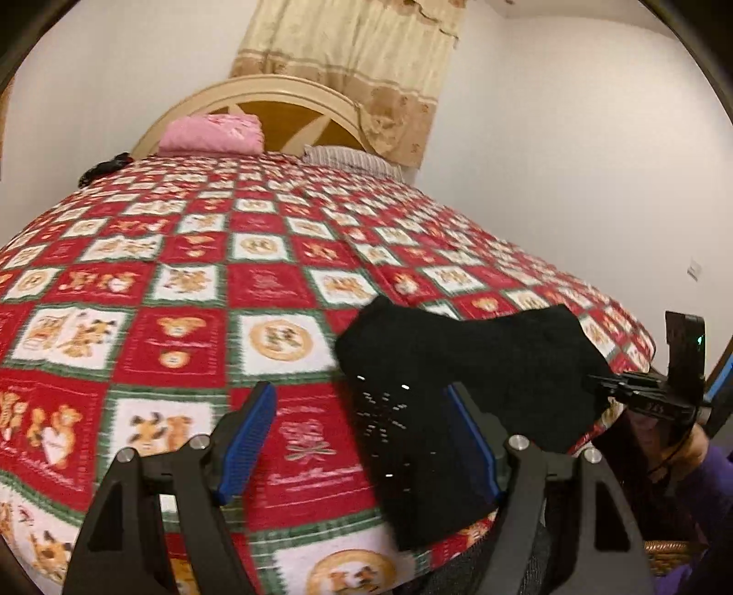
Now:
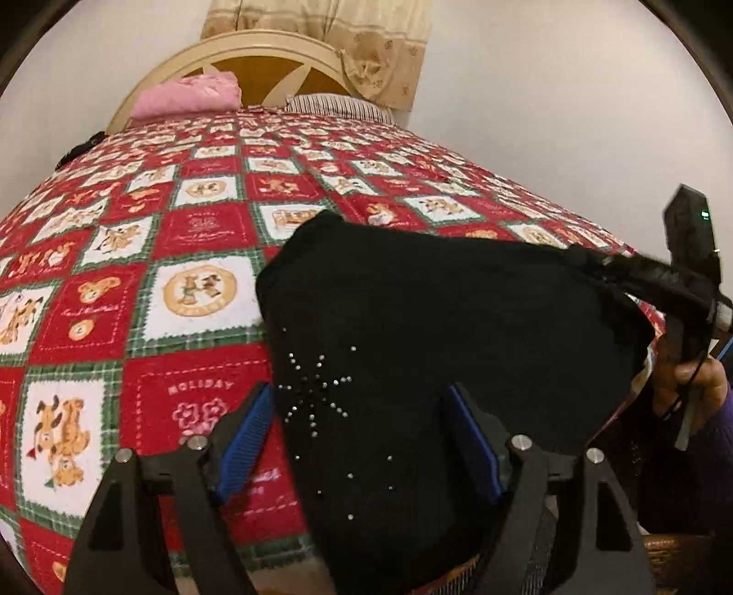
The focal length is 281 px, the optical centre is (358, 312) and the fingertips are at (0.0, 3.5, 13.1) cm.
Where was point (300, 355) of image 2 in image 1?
[373, 394]
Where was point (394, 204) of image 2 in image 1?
[415, 274]
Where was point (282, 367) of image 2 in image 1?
[359, 400]
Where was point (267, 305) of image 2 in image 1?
[345, 360]
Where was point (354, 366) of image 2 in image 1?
[411, 400]
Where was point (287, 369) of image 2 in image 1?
[363, 401]
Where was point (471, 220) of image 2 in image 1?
[477, 290]
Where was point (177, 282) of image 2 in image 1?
[260, 331]
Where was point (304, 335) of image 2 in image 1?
[375, 382]
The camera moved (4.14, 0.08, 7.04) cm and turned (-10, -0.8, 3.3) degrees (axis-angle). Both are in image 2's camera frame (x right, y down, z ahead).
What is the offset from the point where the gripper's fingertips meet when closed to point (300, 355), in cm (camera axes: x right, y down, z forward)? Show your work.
In image 1: (373, 394)
Lens distortion: small
Without the rotation = (373, 394) rotated by (10, 0.8, -3.3) degrees = (380, 342)
Disparity in x = 380 - 300 = 80 px
Pixels from centre = 380 - 358 = 22 px
Depth = (focal length × move right - pixels from centre × move ahead) / disparity = (281 × 4.14 - 22 × 7.04) / 80 = (1163.34 - 154.88) / 80 = 1008.46 / 80 = 12.6 cm
Right of the camera = (x - centre x) × depth / focal length = (300 - 358) × 12.6 / 281 = -2.6 cm
Down from the camera = (y - centre y) × depth / focal length = (355 - 312) × 12.6 / 281 = 1.9 cm
Offset = (right, down, depth) - fingertips = (-2.6, 1.9, 12.6) - (0.0, 3.5, 13.1) = (-2.6, -1.6, -0.5) cm
Would closing now pinch that exact spot? maybe
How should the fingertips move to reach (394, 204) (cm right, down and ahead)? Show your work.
In image 1: (415, 274)
Lens distortion: small
Without the rotation = (415, 274) rotated by (10, 0.8, -3.3) degrees = (418, 219)
Disparity in x = 418 - 394 = 24 px
Pixels from centre = 418 - 358 = 60 px
Depth = (focal length × move right - pixels from centre × move ahead) / disparity = (281 × 4.14 - 60 × 7.04) / 24 = (1163.34 - 422.4) / 24 = 740.94 / 24 = 30.9 cm
Right of the camera ≈ 4.2 cm
Down from the camera ≈ -12.6 cm
Offset = (right, down, depth) - fingertips = (4.2, -12.6, 30.9) - (0.0, 3.5, 13.1) = (4.2, -16.1, 17.8) cm
Would closing now pinch that exact spot? no
